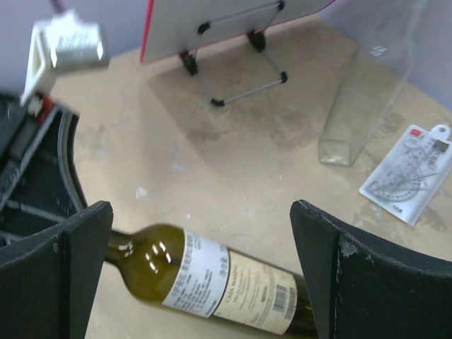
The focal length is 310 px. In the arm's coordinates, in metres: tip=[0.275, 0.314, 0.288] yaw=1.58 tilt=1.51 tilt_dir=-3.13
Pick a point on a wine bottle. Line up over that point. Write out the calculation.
Wine bottle: at (186, 275)
Going straight down, the gripper lands at: (218, 285)
Gap right in the picture ~ -0.025 m
Gap up in the picture ~ 0.004 m
Picture right, in the arm's axes = (cos(yaw), sin(yaw)) = (cos(1.58), sin(1.58)) = (-0.009, 1.000)
Picture up, in the arm's axes = (-sin(yaw), cos(yaw)) = (-1.000, -0.009)
Move = gap right * picture right + gap up * picture up = -0.025 * (-0.009, 1.000) + 0.004 * (-1.000, -0.009) = (-0.004, -0.025) m
Target = tip + move = (0.275, 0.314) + (-0.004, -0.025) = (0.271, 0.289) m
Length of the move = sqrt((-0.004)**2 + (-0.025)**2) = 0.025 m
Already lined up (within 0.02 m)? 0.025 >= 0.02, so no
